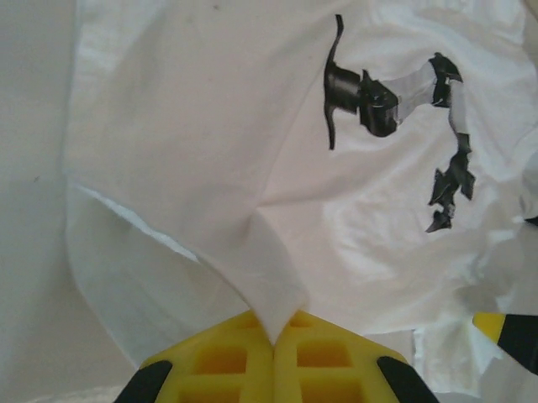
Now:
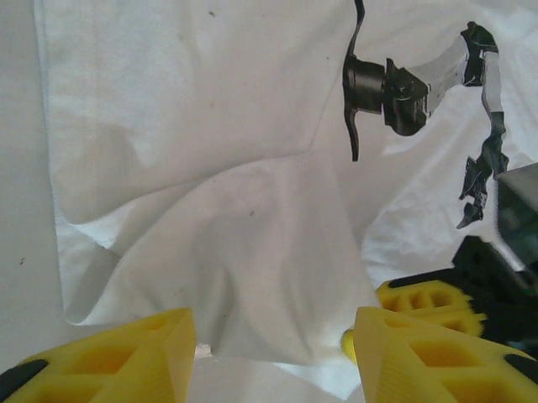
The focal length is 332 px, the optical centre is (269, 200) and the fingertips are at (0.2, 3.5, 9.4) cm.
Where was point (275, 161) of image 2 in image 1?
[259, 132]
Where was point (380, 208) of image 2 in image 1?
[353, 198]
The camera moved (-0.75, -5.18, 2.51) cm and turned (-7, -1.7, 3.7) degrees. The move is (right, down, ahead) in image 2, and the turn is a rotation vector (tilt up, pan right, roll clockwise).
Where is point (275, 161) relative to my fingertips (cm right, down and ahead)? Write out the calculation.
Match in image 1: (259, 132)
Lens distortion: small
With the camera's turn undone = (259, 132) rotated by (7, 1.7, -3.7) degrees = (263, 89)
Parallax in y = 89 - 161 = -72 px
Pixels from centre = 89 - 200 = -111 px
Depth = (focal length * move down - pixels from centre * move ahead) / parallax = (332 * (-5.18) - (-111) * 2.51) / (-72) = (-1719.76 - (-278.61)) / (-72) = -1441.15 / (-72) = 20.0 cm
Right of the camera = (x - centre x) * depth / focal length = (275 - 269) * 20.0 / 332 = 0.4 cm
Down from the camera = (y - centre y) * depth / focal length = (161 - 200) * 20.0 / 332 = -2.3 cm
Offset = (right, down, depth) - fingertips = (0.4, -2.3, 20.0) - (0.2, 3.5, 9.4) = (0.2, -5.8, 10.6) cm
Between the fingers? no
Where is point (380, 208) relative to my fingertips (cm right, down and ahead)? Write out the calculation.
Match in image 1: (353, 198)
Lens distortion: small
With the camera's turn undone = (353, 198) rotated by (7, 1.7, -3.7) degrees = (363, 151)
Parallax in y = 151 - 208 = -57 px
Pixels from centre = 151 - 200 = -49 px
Depth = (focal length * move down - pixels from centre * move ahead) / parallax = (332 * (-5.18) - (-49) * 2.51) / (-57) = (-1719.76 - (-122.99)) / (-57) = -1596.77 / (-57) = 28.0 cm
Right of the camera = (x - centre x) * depth / focal length = (380 - 269) * 28.0 / 332 = 9.4 cm
Down from the camera = (y - centre y) * depth / focal length = (208 - 200) * 28.0 / 332 = 0.7 cm
Offset = (right, down, depth) - fingertips = (9.4, 0.7, 28.0) - (0.2, 3.5, 9.4) = (9.2, -2.8, 18.6) cm
Between the fingers? no
